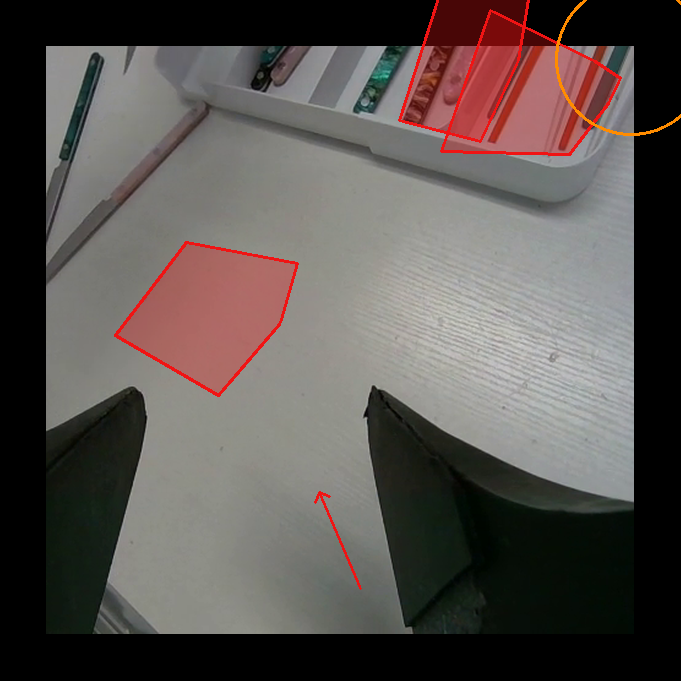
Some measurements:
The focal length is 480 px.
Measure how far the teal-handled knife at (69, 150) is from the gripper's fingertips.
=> About 43.0 cm.
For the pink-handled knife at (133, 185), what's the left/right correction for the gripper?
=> Left by 12.2 cm.
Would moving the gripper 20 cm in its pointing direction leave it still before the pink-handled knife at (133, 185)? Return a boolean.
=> True
